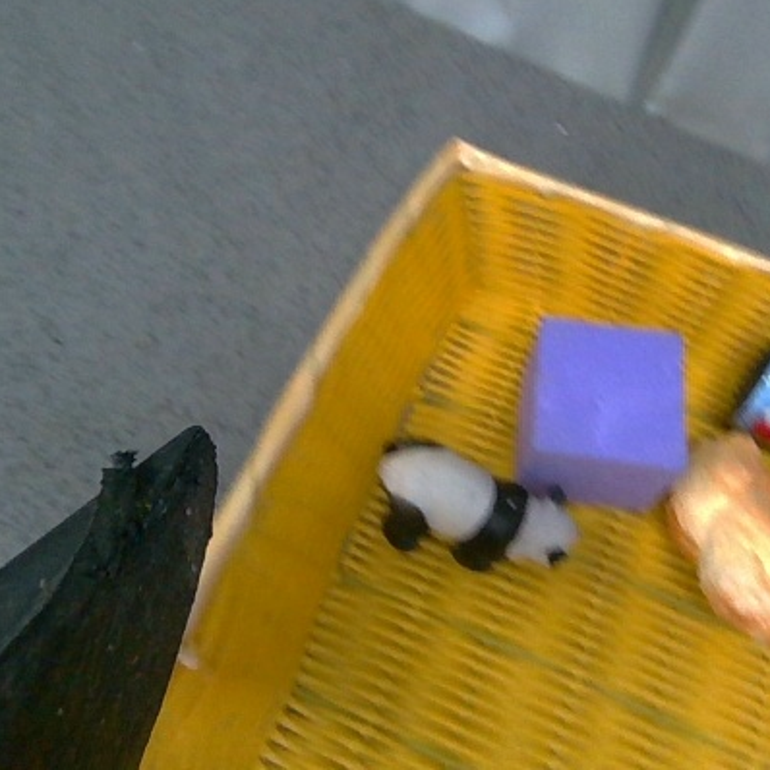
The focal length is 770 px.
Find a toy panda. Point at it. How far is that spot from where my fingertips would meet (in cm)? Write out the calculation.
Where the fingertips would meet: pixel (538, 458), depth ~ 10.2 cm
Toy panda: pixel (442, 494), depth ~ 29.0 cm
Ahead = object depth - fingertip depth = 29.0 - 10.2 = 18.8 cm
Right of the fingertips ~ -1.7 cm
Down from the fingertips ~ 4.8 cm
Total distance = sqrt(ahead**2 + right**2 + down**2) = sqrt(18.8**2 + (-1.7)**2 + 4.8**2) = 19.5 cm
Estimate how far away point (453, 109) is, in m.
0.458
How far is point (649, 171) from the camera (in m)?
0.451
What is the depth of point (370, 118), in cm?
44.6
